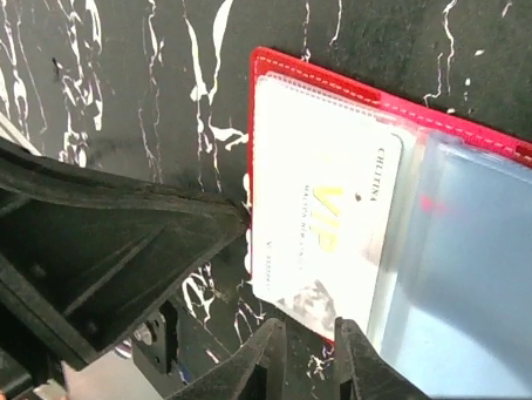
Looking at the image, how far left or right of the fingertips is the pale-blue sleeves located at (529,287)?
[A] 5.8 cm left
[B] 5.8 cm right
B
